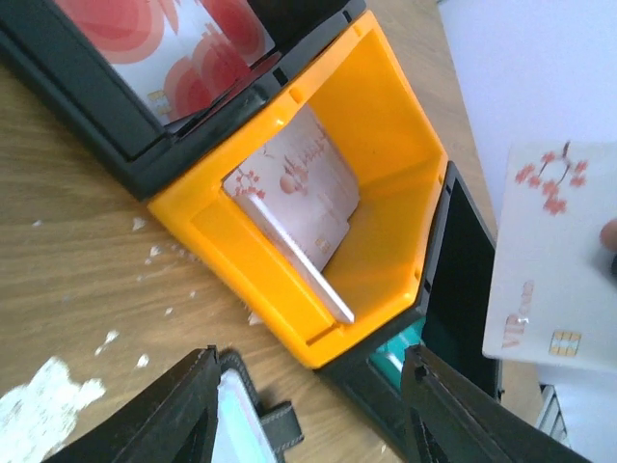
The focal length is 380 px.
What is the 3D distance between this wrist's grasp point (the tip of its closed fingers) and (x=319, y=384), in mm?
160

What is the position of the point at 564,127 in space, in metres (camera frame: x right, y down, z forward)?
(0.398, -0.167, 0.578)

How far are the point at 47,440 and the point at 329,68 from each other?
194mm

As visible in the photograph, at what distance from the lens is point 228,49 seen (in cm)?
22.6

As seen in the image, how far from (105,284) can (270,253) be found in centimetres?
7.3

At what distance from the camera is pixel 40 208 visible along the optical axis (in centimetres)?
15.2

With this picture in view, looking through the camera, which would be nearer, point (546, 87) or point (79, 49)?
point (79, 49)

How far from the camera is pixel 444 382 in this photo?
0.072 m

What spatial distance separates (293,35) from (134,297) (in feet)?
0.646

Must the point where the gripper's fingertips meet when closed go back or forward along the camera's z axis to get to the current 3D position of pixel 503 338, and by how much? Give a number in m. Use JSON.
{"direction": "forward", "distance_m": 0.049}

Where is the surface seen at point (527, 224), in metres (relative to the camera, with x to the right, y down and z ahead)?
(0.073, -0.004, 0.124)

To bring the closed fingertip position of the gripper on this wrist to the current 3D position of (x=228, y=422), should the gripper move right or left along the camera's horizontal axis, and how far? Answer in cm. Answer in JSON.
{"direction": "left", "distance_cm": 3.6}

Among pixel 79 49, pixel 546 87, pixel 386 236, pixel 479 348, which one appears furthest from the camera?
pixel 546 87

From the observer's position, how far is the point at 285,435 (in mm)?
197

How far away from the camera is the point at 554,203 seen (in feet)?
0.387

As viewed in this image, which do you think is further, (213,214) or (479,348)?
(479,348)

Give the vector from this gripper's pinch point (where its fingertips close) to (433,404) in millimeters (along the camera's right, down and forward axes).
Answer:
(25, 0, -19)

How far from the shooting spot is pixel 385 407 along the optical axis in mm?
226

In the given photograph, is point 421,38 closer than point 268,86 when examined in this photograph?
No

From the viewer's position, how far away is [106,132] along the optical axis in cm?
14.6

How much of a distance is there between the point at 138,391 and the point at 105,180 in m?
0.095

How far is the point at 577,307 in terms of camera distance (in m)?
0.130

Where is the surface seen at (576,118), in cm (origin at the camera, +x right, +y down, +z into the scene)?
(40.9, -17.8, 56.7)

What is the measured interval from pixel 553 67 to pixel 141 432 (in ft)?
2.391

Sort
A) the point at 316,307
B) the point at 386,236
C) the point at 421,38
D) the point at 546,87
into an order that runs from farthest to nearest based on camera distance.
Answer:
the point at 546,87
the point at 421,38
the point at 386,236
the point at 316,307

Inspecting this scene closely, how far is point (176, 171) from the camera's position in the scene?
0.503ft

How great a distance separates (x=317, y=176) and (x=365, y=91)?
0.069 meters
